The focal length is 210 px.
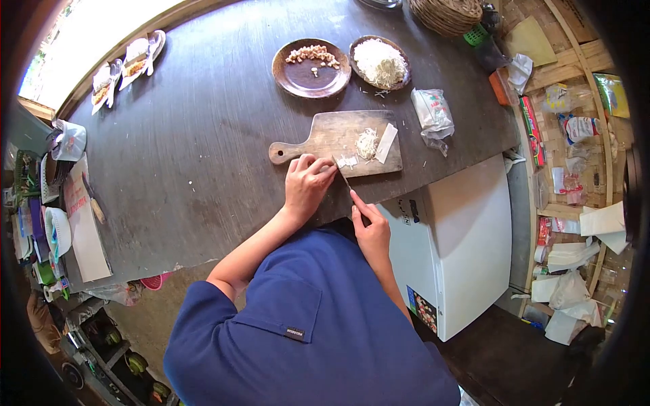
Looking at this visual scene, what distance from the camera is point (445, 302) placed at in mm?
663

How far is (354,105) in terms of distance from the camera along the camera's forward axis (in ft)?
1.616

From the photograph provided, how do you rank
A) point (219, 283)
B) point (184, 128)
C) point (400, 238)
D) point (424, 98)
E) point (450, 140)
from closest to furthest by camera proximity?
1. point (219, 283)
2. point (184, 128)
3. point (424, 98)
4. point (450, 140)
5. point (400, 238)

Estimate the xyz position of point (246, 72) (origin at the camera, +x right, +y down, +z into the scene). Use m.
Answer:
(-0.197, -0.318, 0.444)

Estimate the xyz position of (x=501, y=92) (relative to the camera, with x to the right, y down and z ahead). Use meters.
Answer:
(0.784, -0.454, 0.566)

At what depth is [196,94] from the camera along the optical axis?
1.398 ft

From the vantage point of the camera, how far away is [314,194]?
16.37 inches

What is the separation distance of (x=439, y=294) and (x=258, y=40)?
1099 millimetres

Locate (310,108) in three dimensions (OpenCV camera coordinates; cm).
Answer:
(-2.9, -21.5, 48.1)

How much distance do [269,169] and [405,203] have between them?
0.583 metres

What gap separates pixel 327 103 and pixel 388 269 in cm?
41.9

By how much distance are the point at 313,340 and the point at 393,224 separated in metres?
0.862

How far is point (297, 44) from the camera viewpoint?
437mm

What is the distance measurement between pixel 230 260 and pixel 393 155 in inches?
17.74

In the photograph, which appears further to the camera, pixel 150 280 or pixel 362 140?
pixel 150 280

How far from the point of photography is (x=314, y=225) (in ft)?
1.601

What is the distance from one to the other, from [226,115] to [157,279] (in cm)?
150.1

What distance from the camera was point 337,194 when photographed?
50.6cm

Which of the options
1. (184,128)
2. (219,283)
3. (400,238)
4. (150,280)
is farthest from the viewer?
(150,280)

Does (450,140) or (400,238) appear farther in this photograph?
(400,238)

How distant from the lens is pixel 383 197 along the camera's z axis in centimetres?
51.3

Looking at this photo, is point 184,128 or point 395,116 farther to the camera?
point 395,116

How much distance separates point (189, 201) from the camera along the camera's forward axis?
1.453 ft
